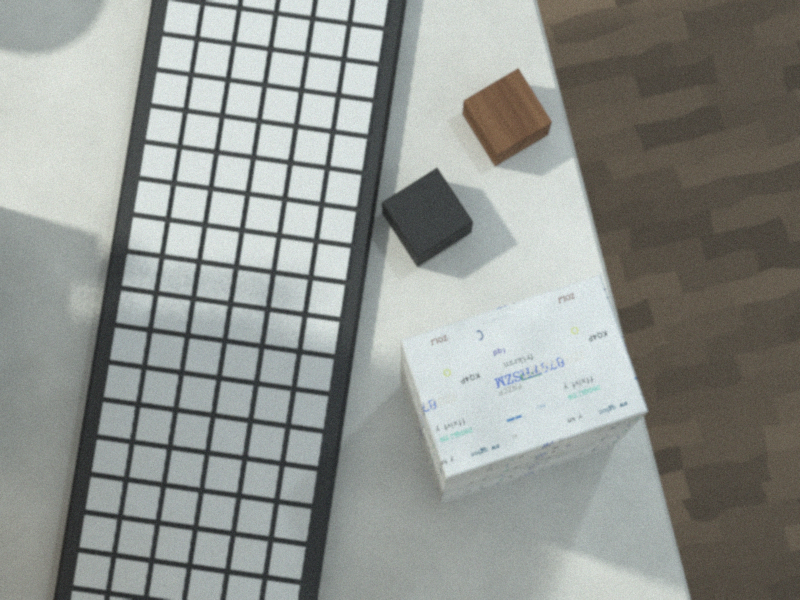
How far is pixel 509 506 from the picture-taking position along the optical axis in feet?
4.204

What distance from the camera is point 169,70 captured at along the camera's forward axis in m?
1.299

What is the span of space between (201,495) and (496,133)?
234 mm

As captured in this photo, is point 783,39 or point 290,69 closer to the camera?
point 290,69

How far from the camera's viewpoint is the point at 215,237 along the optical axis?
4.213ft

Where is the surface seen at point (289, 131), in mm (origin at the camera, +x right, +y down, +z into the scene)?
(-56, -86, 1292)

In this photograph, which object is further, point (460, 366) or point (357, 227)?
point (357, 227)

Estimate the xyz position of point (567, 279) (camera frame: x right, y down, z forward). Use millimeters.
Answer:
(86, -10, 1298)

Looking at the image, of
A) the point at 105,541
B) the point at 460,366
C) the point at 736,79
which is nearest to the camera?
the point at 460,366

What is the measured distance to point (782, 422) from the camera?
2020 mm

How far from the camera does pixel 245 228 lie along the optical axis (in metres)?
1.288

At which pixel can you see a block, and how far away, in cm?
(506, 117), 127.7 cm

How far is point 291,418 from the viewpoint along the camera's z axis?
1.274 m

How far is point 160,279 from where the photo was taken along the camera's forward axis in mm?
1284

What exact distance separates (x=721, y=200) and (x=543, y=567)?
820 millimetres

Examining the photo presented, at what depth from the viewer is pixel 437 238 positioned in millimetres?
1267

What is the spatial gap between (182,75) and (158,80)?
0.50 inches

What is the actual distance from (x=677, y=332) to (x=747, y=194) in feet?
0.415
